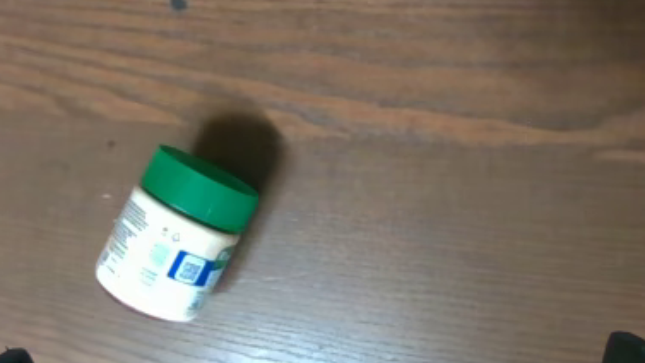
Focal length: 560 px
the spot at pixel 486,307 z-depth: 31.9 cm
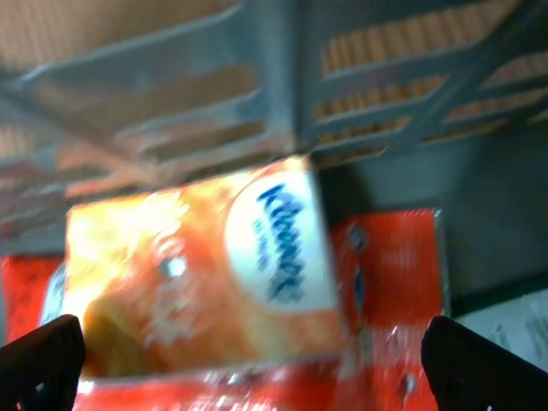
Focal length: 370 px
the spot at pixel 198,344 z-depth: 8.8 cm
